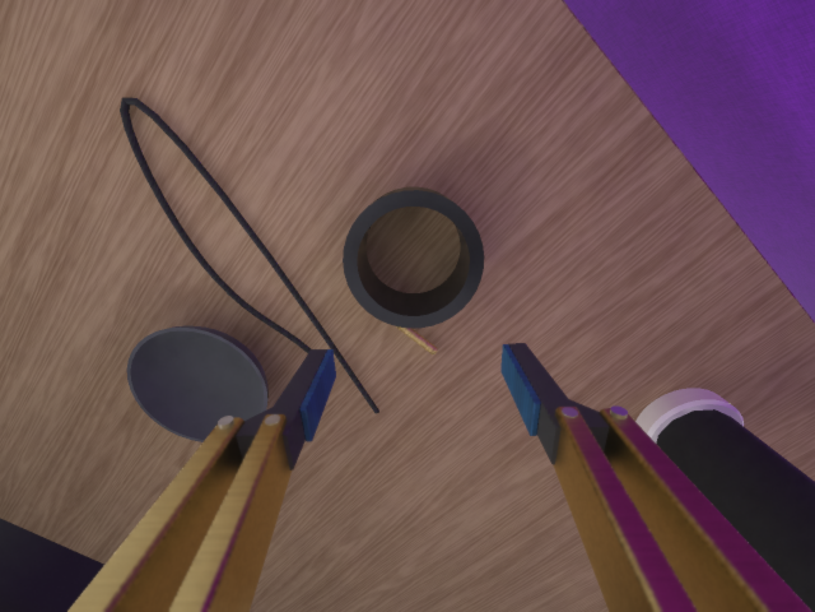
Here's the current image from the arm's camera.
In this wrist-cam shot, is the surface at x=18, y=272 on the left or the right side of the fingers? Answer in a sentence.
Compared with the jaws, the surface at x=18, y=272 is off to the left.
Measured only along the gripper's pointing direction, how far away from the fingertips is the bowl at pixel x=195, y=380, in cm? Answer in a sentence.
The bowl at pixel x=195, y=380 lies ahead of the gripper tips, along the gripper axis, by 13.0 cm.
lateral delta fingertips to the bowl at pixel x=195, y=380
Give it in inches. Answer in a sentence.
The side offset from the fingertips to the bowl at pixel x=195, y=380 works out to 8.1 in to the left.
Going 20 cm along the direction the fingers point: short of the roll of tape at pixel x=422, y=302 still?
no
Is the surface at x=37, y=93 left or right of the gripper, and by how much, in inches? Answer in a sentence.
Taken left-right from the claw, the surface at x=37, y=93 is located 10.4 in to the left.
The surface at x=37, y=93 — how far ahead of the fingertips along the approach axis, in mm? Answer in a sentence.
The fingertips would draw level with the surface at x=37, y=93 after a forward move of 132 mm.
